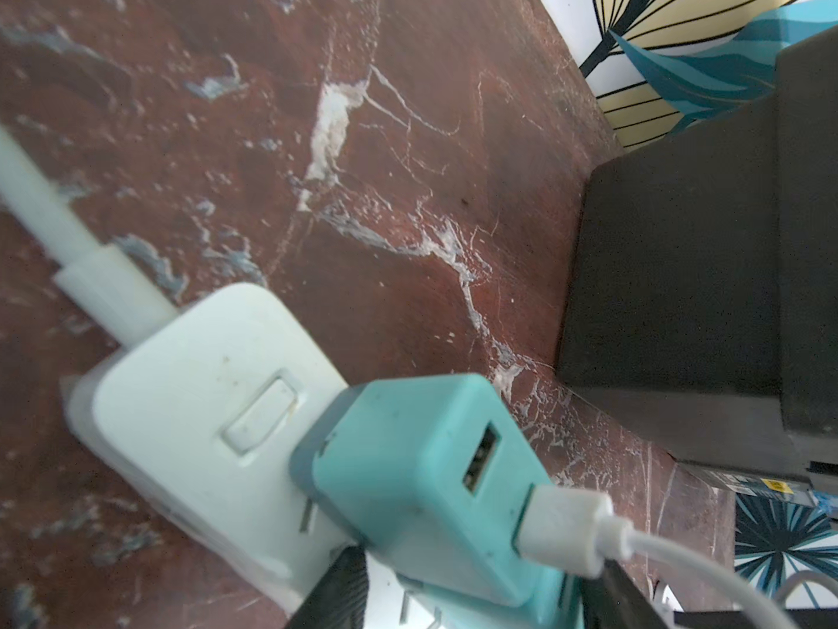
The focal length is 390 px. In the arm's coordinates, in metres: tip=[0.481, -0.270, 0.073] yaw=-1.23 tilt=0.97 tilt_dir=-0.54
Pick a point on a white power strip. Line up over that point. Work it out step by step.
White power strip: at (194, 376)
Spot straight below the gripper: (470, 560)
Gap right in the picture ≈ -0.054 m
Gap up in the picture ≈ 0.042 m
Picture right, in the arm's axes = (cos(yaw), sin(yaw)) = (cos(-1.23), sin(-1.23)) = (0.334, -0.942)
Picture up, in the arm's axes = (-sin(yaw), cos(yaw)) = (0.942, 0.334)
Move = gap right * picture right + gap up * picture up = -0.054 * (0.334, -0.942) + 0.042 * (0.942, 0.334) = (0.022, 0.065) m
New position = tip + move = (0.481, -0.270) + (0.022, 0.065) = (0.503, -0.205) m
Distance to move = sqrt(0.022^2 + 0.065^2) = 0.069 m
Already lined up (within 0.02 m)? 0.069 >= 0.02, so no
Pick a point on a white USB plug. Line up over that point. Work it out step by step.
White USB plug: at (563, 526)
Spot straight below the gripper: (470, 560)
Gap right in the picture ≈ -0.007 m (measured in the arm's xy plane; from this camera angle, the point appears right of the landing spot)
Gap up in the picture ≈ 0.016 m
Picture right, in the arm's axes = (cos(yaw), sin(yaw)) = (cos(-1.23), sin(-1.23)) = (0.334, -0.942)
Picture up, in the arm's axes = (-sin(yaw), cos(yaw)) = (0.942, 0.334)
Move = gap right * picture right + gap up * picture up = -0.007 * (0.334, -0.942) + 0.016 * (0.942, 0.334) = (0.013, 0.012) m
New position = tip + move = (0.481, -0.270) + (0.013, 0.012) = (0.494, -0.258) m
Distance to move = sqrt(0.013^2 + 0.012^2) = 0.018 m
Already lined up (within 0.02 m)? 0.018 < 0.02, so yes
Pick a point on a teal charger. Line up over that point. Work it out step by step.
Teal charger: at (413, 474)
Spot straight below the gripper: (470, 560)
Gap right in the picture ≈ -0.031 m
Gap up in the picture ≈ 0.027 m
Picture right, in the arm's axes = (cos(yaw), sin(yaw)) = (cos(-1.23), sin(-1.23)) = (0.334, -0.942)
Picture up, in the arm's axes = (-sin(yaw), cos(yaw)) = (0.942, 0.334)
Move = gap right * picture right + gap up * picture up = -0.031 * (0.334, -0.942) + 0.027 * (0.942, 0.334) = (0.015, 0.038) m
New position = tip + move = (0.481, -0.270) + (0.015, 0.038) = (0.496, -0.232) m
Distance to move = sqrt(0.015^2 + 0.038^2) = 0.041 m
Already lined up (within 0.02 m)? 0.041 >= 0.02, so no
